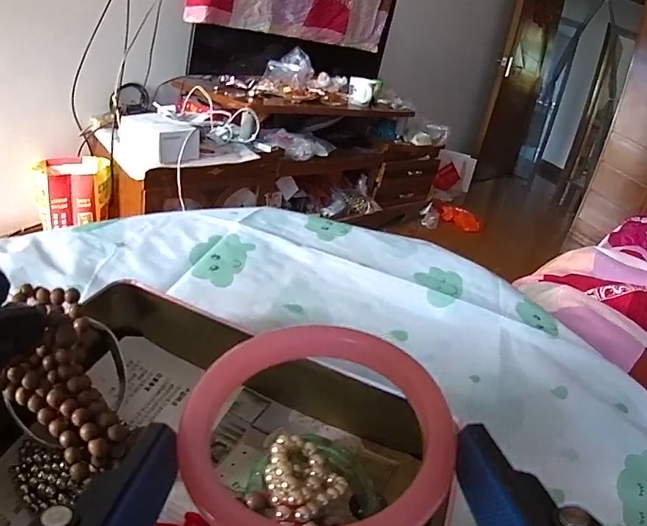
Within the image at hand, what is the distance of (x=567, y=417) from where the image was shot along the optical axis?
256mm

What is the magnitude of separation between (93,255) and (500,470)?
31.4 centimetres

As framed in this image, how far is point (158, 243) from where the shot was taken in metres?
0.337

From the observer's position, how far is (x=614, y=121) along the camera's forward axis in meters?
2.327

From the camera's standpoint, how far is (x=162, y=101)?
1.402 meters

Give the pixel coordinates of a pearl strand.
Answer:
[304, 480]

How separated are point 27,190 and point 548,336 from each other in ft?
4.955

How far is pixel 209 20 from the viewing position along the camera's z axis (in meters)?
1.184

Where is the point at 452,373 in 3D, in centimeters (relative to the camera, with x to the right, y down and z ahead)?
(8.9, 7.5, 28.3)

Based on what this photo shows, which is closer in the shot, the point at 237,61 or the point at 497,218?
the point at 237,61

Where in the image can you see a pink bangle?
(311, 441)

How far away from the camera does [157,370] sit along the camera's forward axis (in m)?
0.232

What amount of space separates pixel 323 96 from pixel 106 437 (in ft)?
4.509

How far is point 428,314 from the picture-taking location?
1.086 ft

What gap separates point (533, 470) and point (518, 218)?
2922mm

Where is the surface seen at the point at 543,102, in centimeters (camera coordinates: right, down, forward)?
(209.7, -159.0, 359.9)

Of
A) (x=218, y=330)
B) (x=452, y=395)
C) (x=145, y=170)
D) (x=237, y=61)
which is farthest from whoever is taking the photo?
(x=237, y=61)

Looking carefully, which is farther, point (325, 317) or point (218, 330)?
point (325, 317)

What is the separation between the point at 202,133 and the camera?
1.167 meters
